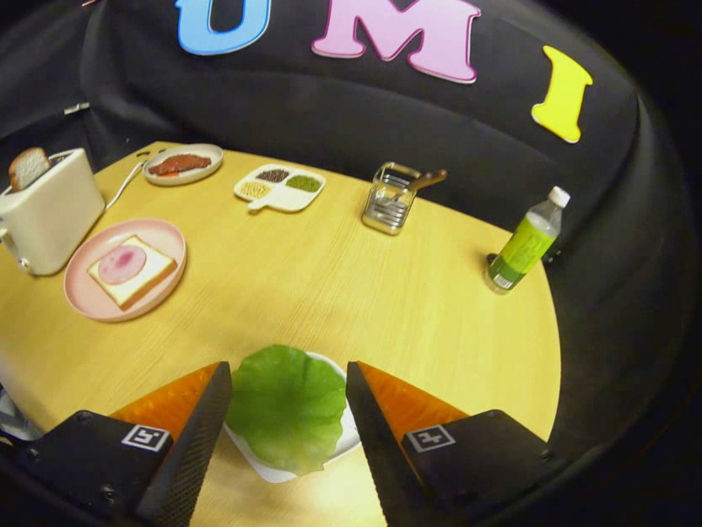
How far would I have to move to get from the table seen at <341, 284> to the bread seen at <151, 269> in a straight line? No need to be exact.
26 cm

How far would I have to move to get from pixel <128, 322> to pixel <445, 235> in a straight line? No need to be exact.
54 cm

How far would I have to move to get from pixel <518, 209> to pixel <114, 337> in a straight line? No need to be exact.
85 cm

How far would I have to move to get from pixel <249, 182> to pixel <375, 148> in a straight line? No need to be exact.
30 cm

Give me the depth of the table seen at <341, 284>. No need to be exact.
38 cm

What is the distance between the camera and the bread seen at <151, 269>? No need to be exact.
29 cm

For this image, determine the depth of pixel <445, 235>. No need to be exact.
51 cm

